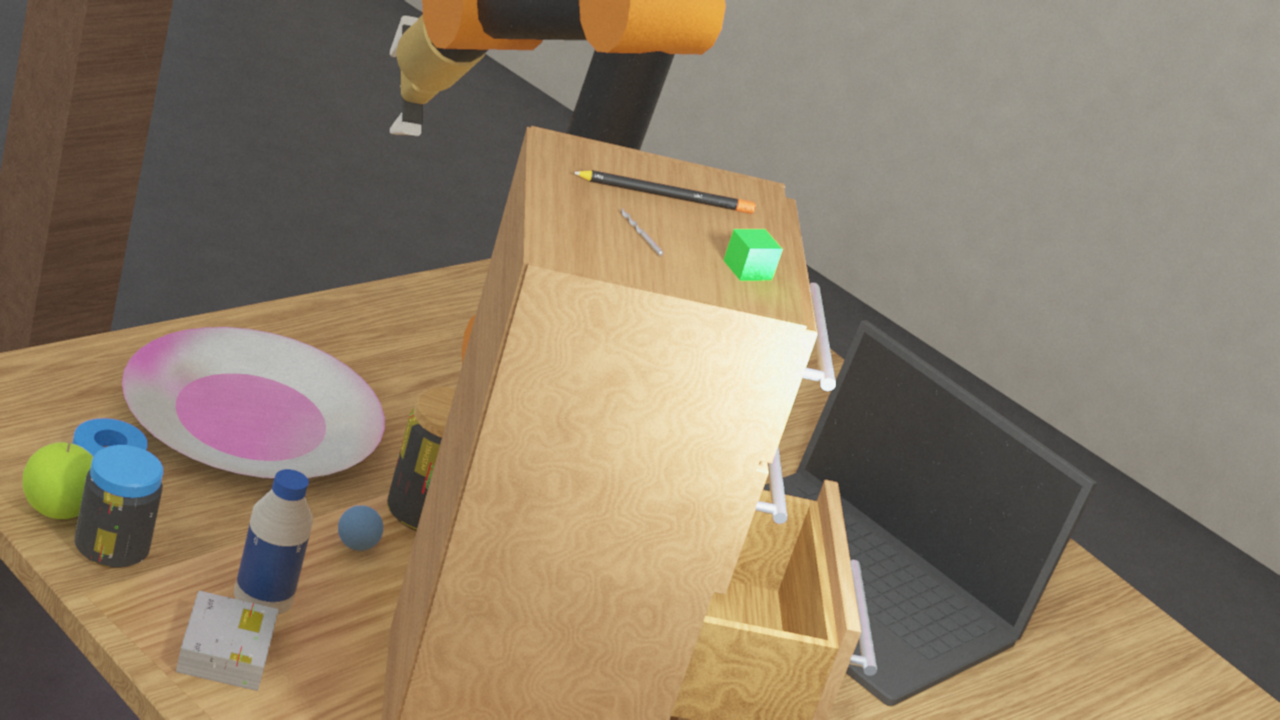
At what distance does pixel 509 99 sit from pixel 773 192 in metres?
3.45

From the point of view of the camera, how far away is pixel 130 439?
2484 millimetres

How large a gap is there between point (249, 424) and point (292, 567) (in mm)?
295

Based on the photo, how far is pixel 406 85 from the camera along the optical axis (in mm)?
2711

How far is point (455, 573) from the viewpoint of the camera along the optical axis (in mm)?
2064

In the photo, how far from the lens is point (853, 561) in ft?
7.54

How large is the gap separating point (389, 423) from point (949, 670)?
61.5 centimetres

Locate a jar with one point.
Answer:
(119,506)

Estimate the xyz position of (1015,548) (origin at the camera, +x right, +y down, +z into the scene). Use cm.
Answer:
(37.2, 18.7, 259.8)

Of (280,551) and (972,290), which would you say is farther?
(972,290)

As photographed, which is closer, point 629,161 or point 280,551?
point 629,161

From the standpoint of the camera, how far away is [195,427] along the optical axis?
2556 mm

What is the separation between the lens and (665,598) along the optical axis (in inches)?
81.95

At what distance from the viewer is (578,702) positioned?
2134mm

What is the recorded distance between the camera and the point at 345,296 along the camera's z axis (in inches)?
112.05

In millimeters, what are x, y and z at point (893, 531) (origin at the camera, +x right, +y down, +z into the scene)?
(260, 176, 2692)

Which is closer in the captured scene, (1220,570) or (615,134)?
(615,134)

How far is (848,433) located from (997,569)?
0.715 ft

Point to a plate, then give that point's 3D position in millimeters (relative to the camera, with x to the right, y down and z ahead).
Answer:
(253, 402), at (-386, 42, 2619)
